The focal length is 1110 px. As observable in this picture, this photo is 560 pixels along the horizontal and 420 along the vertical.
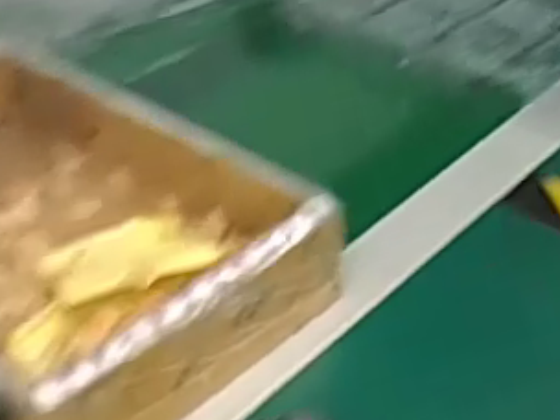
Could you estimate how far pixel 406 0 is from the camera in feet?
2.66

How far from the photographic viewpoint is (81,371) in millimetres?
461

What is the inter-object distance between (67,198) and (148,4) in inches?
10.65

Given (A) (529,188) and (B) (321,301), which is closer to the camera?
(B) (321,301)

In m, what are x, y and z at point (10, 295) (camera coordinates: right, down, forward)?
(-0.135, 0.043, 0.574)

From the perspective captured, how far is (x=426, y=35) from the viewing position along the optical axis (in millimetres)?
767

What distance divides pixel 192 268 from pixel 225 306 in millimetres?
53

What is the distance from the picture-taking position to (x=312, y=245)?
20.94 inches

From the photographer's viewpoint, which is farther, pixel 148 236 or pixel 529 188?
pixel 529 188

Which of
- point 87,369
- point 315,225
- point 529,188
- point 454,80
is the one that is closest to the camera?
point 87,369

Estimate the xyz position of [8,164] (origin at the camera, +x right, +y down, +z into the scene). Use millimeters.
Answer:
(-157, -26, 667)

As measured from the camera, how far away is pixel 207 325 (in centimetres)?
49.4

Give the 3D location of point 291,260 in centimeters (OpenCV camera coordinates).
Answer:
(0.6, 2.4, 52.2)

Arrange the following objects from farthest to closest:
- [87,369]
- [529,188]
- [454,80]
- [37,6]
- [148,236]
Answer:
[37,6] > [454,80] > [529,188] > [148,236] > [87,369]

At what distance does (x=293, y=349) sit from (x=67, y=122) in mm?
239

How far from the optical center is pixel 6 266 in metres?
0.59

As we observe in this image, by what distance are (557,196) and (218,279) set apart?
23.6 cm

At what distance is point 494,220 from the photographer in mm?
612

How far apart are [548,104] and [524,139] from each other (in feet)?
0.14

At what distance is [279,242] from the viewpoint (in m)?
0.52

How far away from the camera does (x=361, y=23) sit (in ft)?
2.58

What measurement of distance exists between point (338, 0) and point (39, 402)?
1.505 feet
